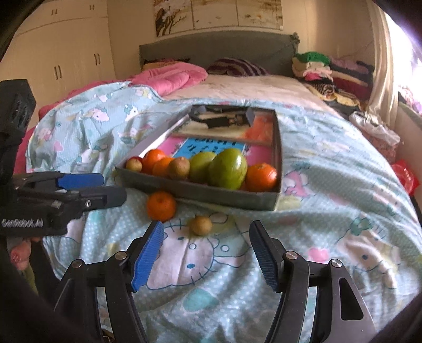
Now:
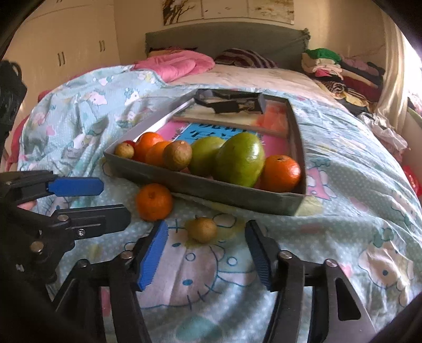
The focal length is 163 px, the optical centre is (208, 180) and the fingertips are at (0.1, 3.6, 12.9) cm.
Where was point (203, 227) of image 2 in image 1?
[201, 223]
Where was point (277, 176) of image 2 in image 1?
[258, 180]
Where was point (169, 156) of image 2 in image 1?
[172, 169]
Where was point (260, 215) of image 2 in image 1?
[245, 211]
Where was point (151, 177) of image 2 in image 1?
[158, 187]
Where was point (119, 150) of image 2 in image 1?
[129, 165]
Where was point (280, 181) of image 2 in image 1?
[260, 184]
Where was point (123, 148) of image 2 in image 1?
[133, 163]
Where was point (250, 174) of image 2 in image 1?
[235, 180]
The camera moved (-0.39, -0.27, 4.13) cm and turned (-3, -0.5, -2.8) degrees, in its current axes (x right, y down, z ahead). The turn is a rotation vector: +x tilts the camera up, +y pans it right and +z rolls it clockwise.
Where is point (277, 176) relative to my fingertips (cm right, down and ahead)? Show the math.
Match in image 1: (258, 180)
Lens distortion: too large to triangulate
Depth by eye ≈ 13.1 cm
Right of the camera ≈ 6.0 cm
Down from the camera ≈ -0.4 cm
Offset = (right, down, depth) − fingertips = (6.0, -0.4, 13.1) − (0.1, 3.6, 12.9) = (5.9, -4.0, 0.2) cm
Would the fingertips close on that exact spot? no
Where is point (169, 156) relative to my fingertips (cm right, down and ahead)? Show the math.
Match in image 1: (172, 169)
Lens distortion: small
Without the rotation = (172, 169) rotated by (3, 0.5, 2.8) degrees = (174, 159)
Parallax in x = 174 − 169 = 5 px, too small to triangulate
Depth by eye ≈ 13.0 cm
Right of the camera = (x − centre x) × depth ÷ focal length = (169 − 208) × 13.0 ÷ 163 = -3.1 cm
Down from the camera = (y − centre y) × depth ÷ focal length = (156 − 180) × 13.0 ÷ 163 = -1.9 cm
Offset = (right, down, depth) − fingertips = (-3.1, -1.9, 13.0) − (0.1, 3.6, 12.9) = (-3.2, -5.5, 0.1) cm
Would the fingertips close on that exact spot? no
